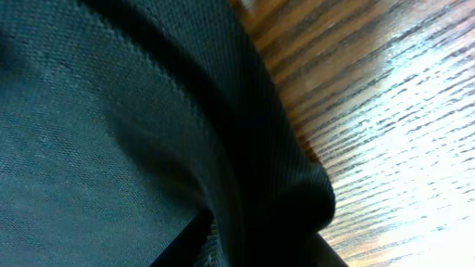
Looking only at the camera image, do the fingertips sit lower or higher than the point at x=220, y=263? higher
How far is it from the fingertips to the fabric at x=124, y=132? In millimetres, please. approximately 48 mm
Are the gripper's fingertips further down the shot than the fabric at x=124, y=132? yes
